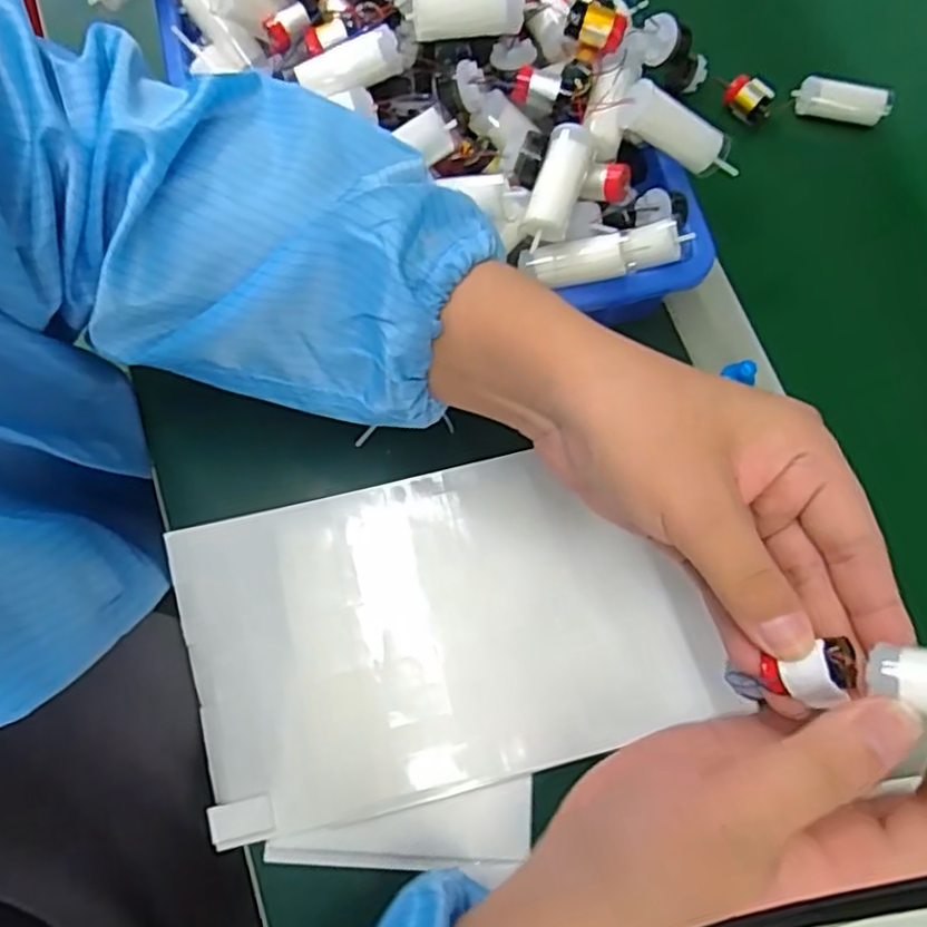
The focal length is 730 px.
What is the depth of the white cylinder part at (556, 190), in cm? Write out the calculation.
Edge pixels: (577, 124), (537, 242)
Physical size: about 5.6 cm
Size in the image = sqrt((577 - 537)^2 + (242 - 124)^2) = 125 px
Depth = focal length * physical size / size in the image = 730 * 5.6 / 125 = 32.7 cm
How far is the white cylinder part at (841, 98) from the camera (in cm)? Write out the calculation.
Edge pixels: (791, 93), (891, 109)
Physical size: about 6.2 cm
Size in the image = sqrt((891 - 791)^2 + (109 - 93)^2) = 101 px
Depth = focal length * physical size / size in the image = 730 * 6.2 / 101 = 44.8 cm
